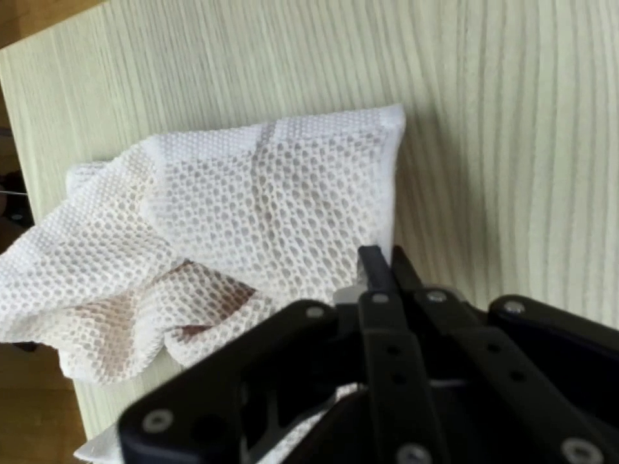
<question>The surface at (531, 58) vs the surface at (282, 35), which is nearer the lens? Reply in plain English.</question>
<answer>Of the surface at (531, 58) and the surface at (282, 35), nearest the camera position is the surface at (531, 58).</answer>
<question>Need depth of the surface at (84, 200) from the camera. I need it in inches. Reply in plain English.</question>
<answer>The distance between the lens and the surface at (84, 200) is 9.4 inches.</answer>
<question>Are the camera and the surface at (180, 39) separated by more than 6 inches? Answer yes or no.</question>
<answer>Yes.</answer>
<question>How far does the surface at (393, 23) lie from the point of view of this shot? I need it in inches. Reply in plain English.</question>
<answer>In camera coordinates, the surface at (393, 23) has a depth of 8.6 inches.</answer>
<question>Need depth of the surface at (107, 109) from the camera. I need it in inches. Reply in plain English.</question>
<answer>The z-distance from the camera to the surface at (107, 109) is 11.0 inches.</answer>
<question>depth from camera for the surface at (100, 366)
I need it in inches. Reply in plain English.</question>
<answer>Relative to the camera, the surface at (100, 366) sits at a depth of 9.5 inches.</answer>
